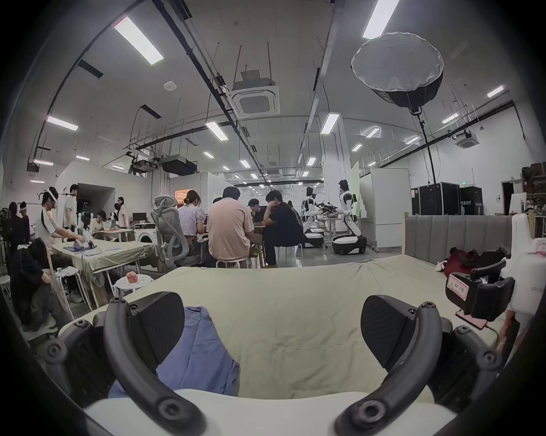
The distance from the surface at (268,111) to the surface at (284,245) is 2.99 m.
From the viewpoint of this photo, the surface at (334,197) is 5.87 m away.
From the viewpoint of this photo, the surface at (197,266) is 1.72 m away.
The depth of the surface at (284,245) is 2.22 m.
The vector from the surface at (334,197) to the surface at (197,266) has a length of 5.43 m.
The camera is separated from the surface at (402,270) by 0.81 m.
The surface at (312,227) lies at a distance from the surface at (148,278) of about 4.20 m.
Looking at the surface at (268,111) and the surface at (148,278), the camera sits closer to the surface at (148,278).
